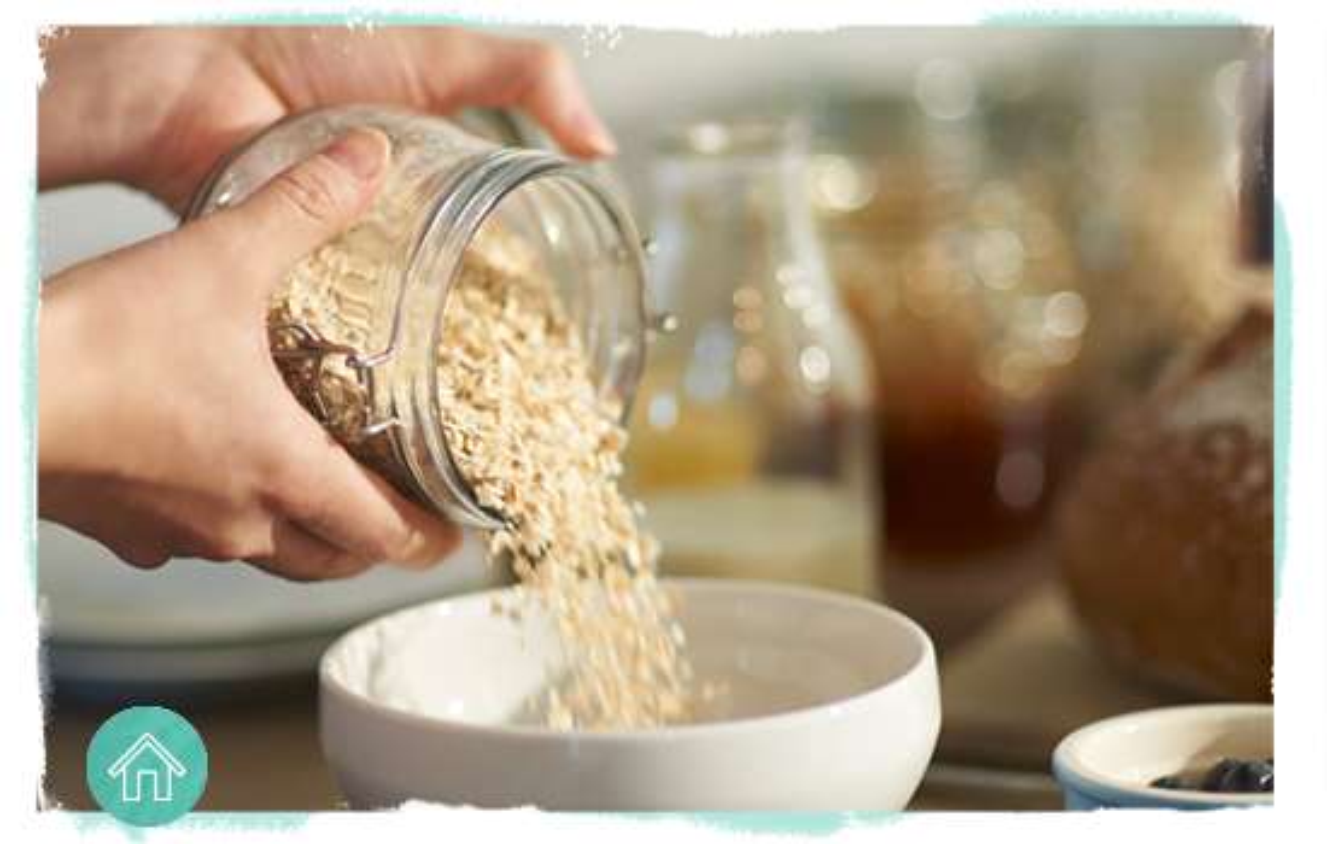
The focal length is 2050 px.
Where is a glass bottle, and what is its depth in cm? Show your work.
Pixel: (753, 374)
Opposite edges: (725, 124), (773, 577)
Span in pixels = sqrt((773 - 725)**2 + (577 - 124)**2) = 456 px
True span ~ 16.7 cm
Depth = focal length * true span / span in pixels = 2050 * 16.7 / 456 = 75.1 cm
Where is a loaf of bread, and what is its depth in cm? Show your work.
Pixel: (1183, 524)
Opposite edges: (1164, 678), (1246, 312)
Span in pixels = sqrt((1246 - 1164)**2 + (678 - 312)**2) = 375 px
True span ~ 12.4 cm
Depth = focal length * true span / span in pixels = 2050 * 12.4 / 375 = 67.8 cm
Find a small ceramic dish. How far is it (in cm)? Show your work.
Pixel: (751, 748)
Opposite edges: (322, 714), (939, 705)
Span in pixels = sqrt((939 - 322)**2 + (714 - 705)**2) = 617 px
True span ~ 15.1 cm
Depth = focal length * true span / span in pixels = 2050 * 15.1 / 617 = 50.2 cm
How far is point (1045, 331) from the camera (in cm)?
89.3
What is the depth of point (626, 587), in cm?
55.3
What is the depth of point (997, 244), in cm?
89.3
